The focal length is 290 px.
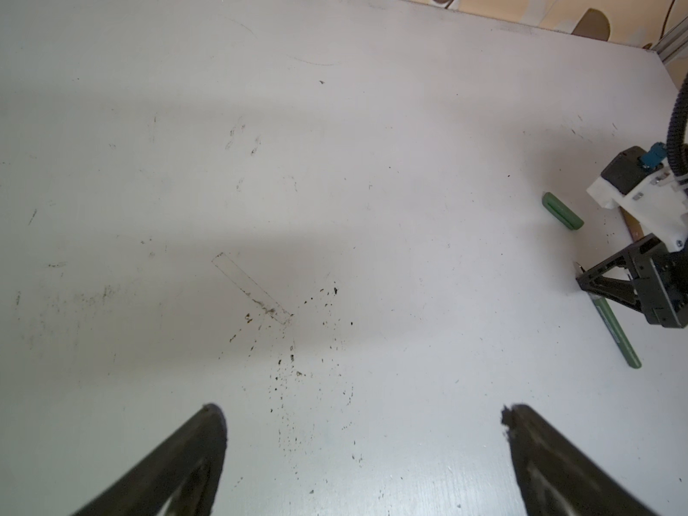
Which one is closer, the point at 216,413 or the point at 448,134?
the point at 216,413

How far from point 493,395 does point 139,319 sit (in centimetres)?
31.9

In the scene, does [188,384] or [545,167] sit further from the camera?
[545,167]

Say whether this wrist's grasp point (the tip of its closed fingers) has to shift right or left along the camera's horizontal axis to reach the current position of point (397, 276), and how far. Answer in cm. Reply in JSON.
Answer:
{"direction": "right", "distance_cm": 4.9}

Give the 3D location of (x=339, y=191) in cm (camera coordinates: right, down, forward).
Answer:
(-0.3, -6.7, 31.2)

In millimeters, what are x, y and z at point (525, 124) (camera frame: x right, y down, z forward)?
(267, -183, 399)

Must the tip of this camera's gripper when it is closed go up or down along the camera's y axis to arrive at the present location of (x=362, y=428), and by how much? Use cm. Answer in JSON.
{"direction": "down", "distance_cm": 8.5}

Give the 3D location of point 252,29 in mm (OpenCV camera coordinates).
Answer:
(-112, -265, 366)

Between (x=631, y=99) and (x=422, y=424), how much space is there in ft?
2.090

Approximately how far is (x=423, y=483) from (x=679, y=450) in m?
0.298

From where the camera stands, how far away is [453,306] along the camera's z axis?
29.1 centimetres

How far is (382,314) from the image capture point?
277 mm

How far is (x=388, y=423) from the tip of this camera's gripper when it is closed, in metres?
0.178

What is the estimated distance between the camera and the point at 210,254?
0.271m

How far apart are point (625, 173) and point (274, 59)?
395mm

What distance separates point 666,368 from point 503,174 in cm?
28.8

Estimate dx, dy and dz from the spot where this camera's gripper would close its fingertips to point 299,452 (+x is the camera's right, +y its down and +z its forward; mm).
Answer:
(-41, 93, 138)

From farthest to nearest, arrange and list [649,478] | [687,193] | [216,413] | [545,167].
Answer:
[545,167], [649,478], [687,193], [216,413]

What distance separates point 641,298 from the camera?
24.5 centimetres

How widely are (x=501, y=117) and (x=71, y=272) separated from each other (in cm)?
50.7

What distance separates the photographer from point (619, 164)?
25.2 cm

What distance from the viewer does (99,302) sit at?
0.246 meters

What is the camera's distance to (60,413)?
0.722ft

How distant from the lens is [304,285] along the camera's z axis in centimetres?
27.5

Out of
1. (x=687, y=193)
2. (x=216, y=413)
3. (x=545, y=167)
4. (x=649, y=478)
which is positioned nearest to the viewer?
(x=216, y=413)

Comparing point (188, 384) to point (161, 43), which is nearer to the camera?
point (188, 384)

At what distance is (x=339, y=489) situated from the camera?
0.228m
